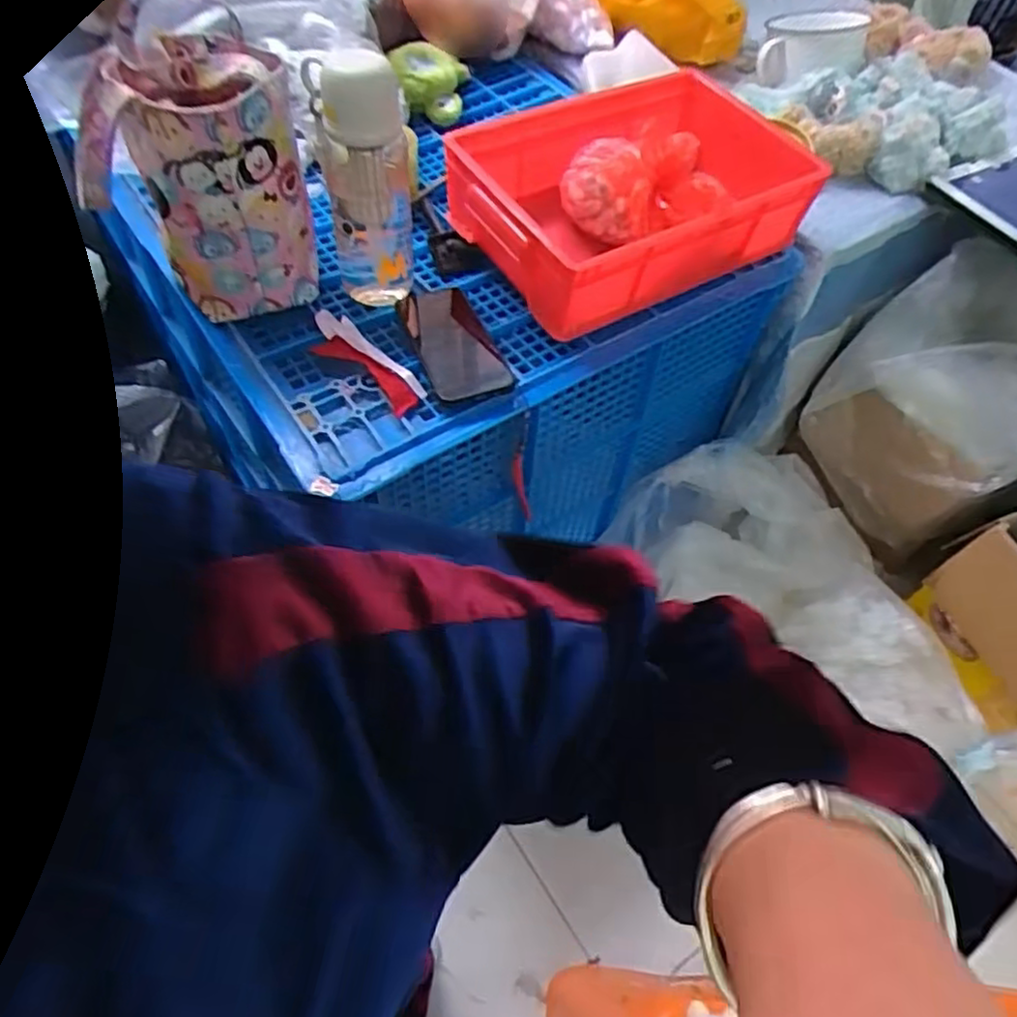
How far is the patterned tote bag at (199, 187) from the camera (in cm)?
66.4
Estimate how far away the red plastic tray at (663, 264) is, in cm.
78.1
